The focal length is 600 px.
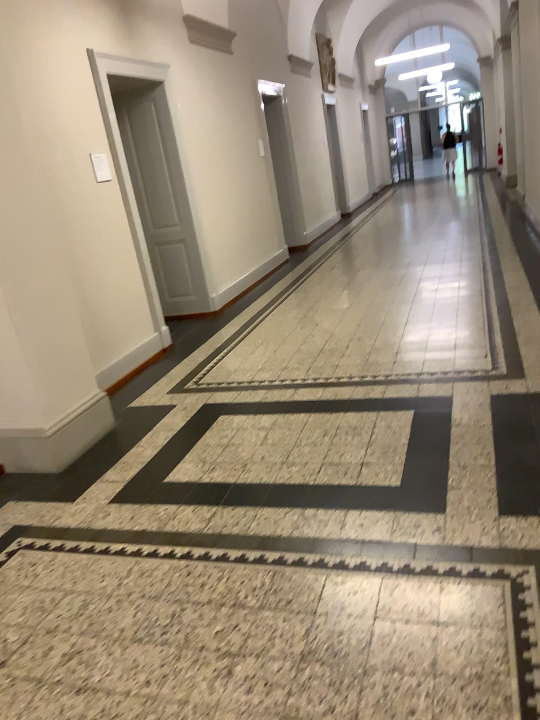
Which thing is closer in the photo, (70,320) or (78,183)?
(70,320)

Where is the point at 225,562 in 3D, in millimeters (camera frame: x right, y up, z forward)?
(-183, -813, 2377)

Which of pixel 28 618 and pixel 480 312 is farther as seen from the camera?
pixel 480 312

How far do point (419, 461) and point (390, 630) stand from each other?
3.57 ft

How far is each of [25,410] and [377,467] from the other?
1.96m

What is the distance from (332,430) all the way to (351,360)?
111 cm

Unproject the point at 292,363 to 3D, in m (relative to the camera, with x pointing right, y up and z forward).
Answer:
(0.16, -0.04, 4.52)

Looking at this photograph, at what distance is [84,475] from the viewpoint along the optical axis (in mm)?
3299

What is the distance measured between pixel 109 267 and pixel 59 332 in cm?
138

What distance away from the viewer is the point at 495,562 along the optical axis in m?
2.12

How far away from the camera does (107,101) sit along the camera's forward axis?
4.88 meters

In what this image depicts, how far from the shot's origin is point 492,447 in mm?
2875

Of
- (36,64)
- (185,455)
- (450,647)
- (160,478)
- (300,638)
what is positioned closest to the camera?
(450,647)

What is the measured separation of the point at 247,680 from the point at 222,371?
116 inches

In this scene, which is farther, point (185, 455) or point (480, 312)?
point (480, 312)

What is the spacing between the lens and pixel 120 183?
4918mm

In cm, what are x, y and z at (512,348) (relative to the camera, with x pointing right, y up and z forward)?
(164, 6, 407)

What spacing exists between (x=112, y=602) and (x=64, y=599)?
21 centimetres

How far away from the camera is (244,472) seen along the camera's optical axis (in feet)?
10.0

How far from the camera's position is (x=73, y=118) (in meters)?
4.48

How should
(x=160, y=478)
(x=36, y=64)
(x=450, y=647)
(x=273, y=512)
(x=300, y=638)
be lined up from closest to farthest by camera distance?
(x=450, y=647), (x=300, y=638), (x=273, y=512), (x=160, y=478), (x=36, y=64)

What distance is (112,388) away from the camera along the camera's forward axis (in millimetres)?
4652

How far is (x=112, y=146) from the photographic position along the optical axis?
4.88 m
